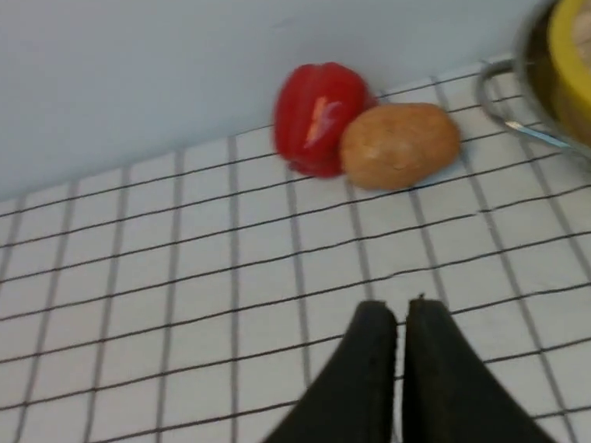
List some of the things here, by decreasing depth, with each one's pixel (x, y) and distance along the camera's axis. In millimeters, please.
1. red bell pepper: [314, 106]; 513 mm
2. brown potato: [388, 146]; 486 mm

